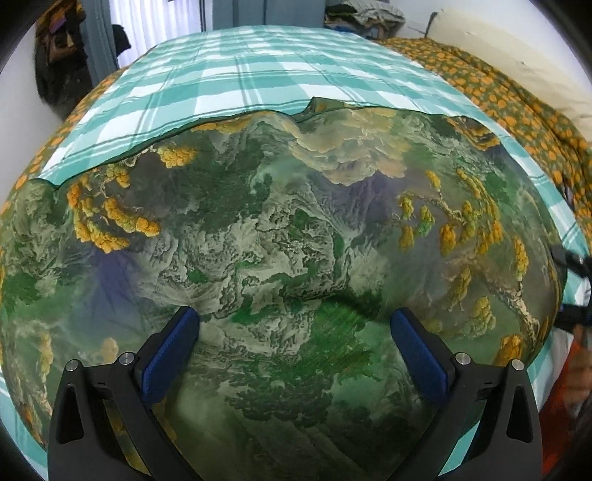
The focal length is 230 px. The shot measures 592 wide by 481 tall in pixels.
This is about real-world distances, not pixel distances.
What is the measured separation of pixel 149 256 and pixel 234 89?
0.344 metres

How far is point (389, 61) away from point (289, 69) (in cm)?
53.6

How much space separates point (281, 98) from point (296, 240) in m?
0.296

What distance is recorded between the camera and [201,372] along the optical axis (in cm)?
9.3

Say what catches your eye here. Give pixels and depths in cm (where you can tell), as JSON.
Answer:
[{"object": "large padded garment", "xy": [296, 229], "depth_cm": 12.8}, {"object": "pillow", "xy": [518, 55]}, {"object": "teal plaid bedspread", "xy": [258, 70], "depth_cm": 37.8}, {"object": "orange-flowered quilt", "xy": [510, 99]}]

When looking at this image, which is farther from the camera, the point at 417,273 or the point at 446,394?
the point at 417,273

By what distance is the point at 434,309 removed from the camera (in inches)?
4.55

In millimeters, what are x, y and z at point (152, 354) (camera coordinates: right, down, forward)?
(-53, 40, 68)

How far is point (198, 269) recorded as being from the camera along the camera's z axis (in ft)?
0.398

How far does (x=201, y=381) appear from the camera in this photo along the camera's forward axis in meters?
0.090

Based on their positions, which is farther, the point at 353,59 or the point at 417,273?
the point at 353,59

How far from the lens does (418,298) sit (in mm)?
118

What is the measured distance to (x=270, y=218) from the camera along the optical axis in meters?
0.130

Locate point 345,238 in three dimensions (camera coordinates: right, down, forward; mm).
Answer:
(30, -5, 128)

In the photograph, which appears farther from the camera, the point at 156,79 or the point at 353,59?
the point at 353,59

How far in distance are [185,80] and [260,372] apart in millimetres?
524

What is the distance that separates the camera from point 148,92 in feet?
1.065

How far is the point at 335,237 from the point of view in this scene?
128mm
